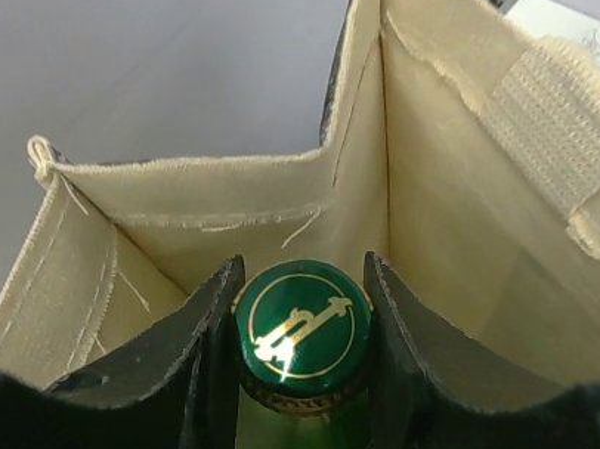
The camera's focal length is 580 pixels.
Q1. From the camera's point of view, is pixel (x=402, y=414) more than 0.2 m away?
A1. No

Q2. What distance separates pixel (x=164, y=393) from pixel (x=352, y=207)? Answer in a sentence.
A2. The vector from pixel (x=164, y=393) to pixel (x=352, y=207) has a length of 0.136 m.

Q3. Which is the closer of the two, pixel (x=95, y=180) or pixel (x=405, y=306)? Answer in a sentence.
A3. Comparing pixel (x=95, y=180) and pixel (x=405, y=306), the smaller distance from the camera belongs to pixel (x=405, y=306).

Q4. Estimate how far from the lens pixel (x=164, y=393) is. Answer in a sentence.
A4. The estimated depth of pixel (x=164, y=393) from the camera is 0.068 m.

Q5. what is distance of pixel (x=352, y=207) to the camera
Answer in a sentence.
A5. Relative to the camera, pixel (x=352, y=207) sits at a depth of 0.197 m.

